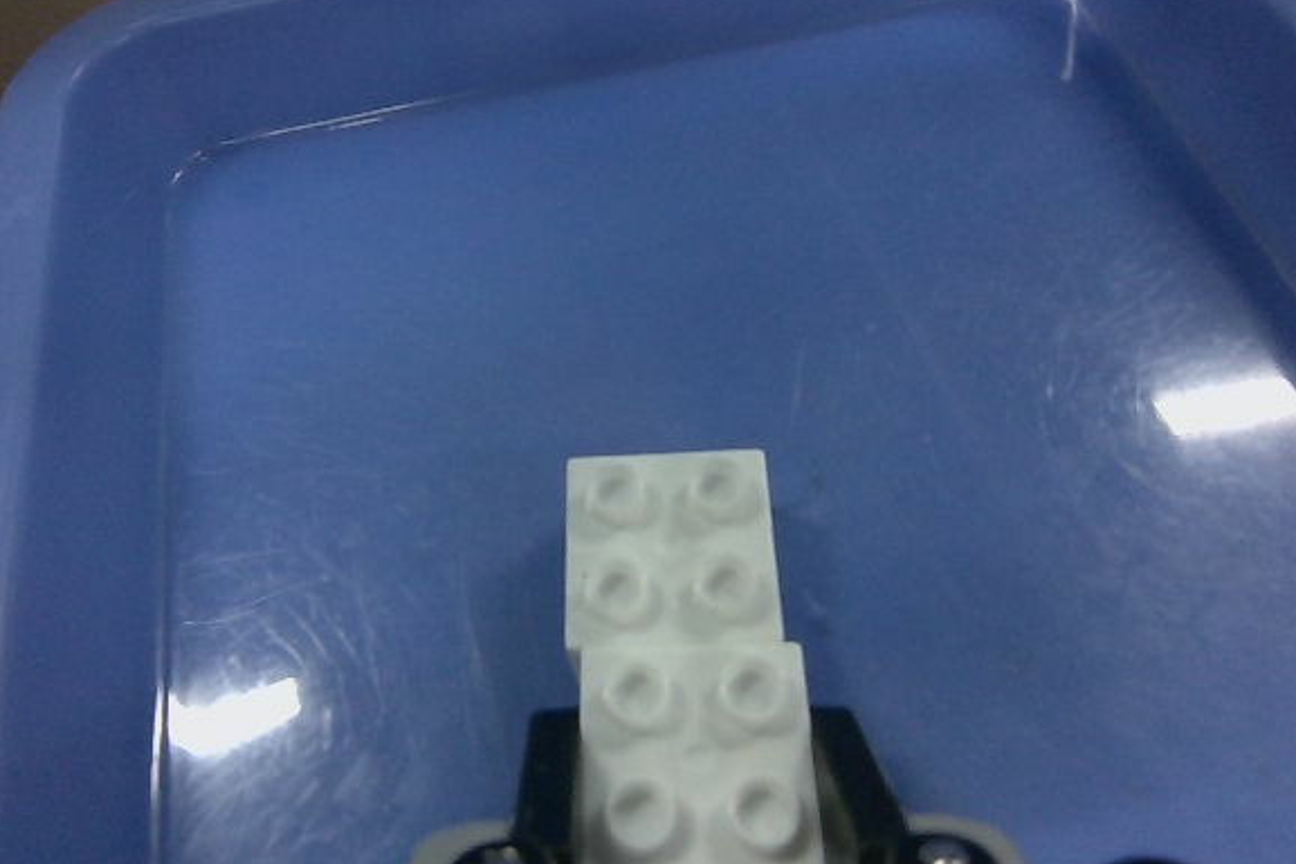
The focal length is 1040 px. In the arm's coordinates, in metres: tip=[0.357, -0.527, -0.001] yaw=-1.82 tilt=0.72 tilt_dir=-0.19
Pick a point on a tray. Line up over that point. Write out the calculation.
Tray: pixel (908, 176)
Going straight down, the gripper lands at: (694, 782)
Error right in the picture: about 0.052 m
Error up in the picture: about 0.123 m
Picture right, in the arm's axes = (cos(yaw), sin(yaw)) = (cos(-1.82), sin(-1.82)) = (-0.247, -0.969)
Picture up, in the arm's axes = (-sin(yaw), cos(yaw)) = (0.969, -0.247)
Move = error right * picture right + error up * picture up = 0.052 * (-0.247, -0.969) + 0.123 * (0.969, -0.247) = (0.106, -0.081) m
Goal = tip + move = (0.357, -0.527) + (0.106, -0.081) = (0.463, -0.608) m
Distance to move = sqrt(0.106^2 + (-0.081)^2) = 0.133 m
Lined up to begin with (within 0.02 m)? 0.133 >= 0.02, so no
